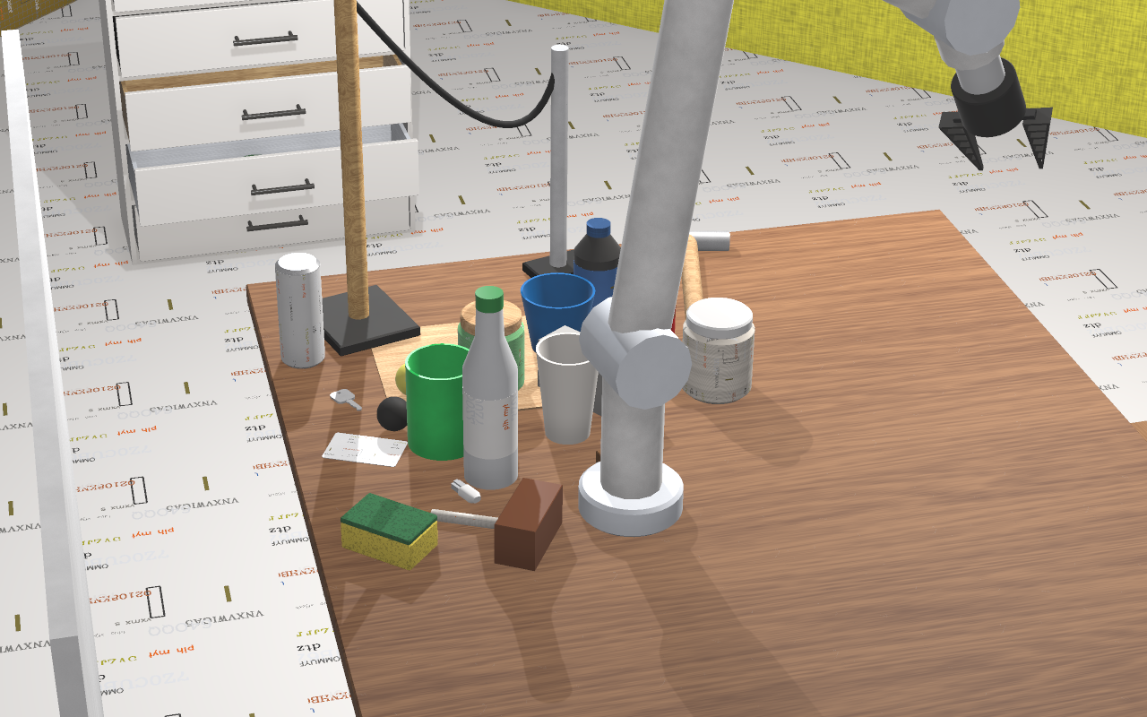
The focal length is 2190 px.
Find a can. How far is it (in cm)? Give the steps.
Location: (300, 310)
Edge pixels: (296, 252), (303, 368)
Size in the image = sqrt((303 - 296)**2 + (368 - 252)**2) = 116 px
Real size ~ 14.1 cm
Depth = focal length * real size / size in the image = 2190 * 14.1 / 116 = 266.2 cm
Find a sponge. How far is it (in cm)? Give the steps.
Location: (389, 531)
Edge pixels: (342, 515), (435, 546)
Size in the image = sqrt((435 - 342)**2 + (546 - 515)**2) = 98 px
Real size ~ 10.2 cm
Depth = focal length * real size / size in the image = 2190 * 10.2 / 98 = 227.9 cm
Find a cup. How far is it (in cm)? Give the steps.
Location: (565, 388)
Edge pixels: (563, 332), (576, 443)
Size in the image = sqrt((576 - 563)**2 + (443 - 332)**2) = 112 px
Real size ~ 12.6 cm
Depth = focal length * real size / size in the image = 2190 * 12.6 / 112 = 246.4 cm
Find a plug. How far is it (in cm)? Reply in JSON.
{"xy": [466, 491], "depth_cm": 238.8}
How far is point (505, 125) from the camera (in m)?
2.694
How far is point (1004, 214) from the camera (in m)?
4.802
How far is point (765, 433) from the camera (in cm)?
252.0
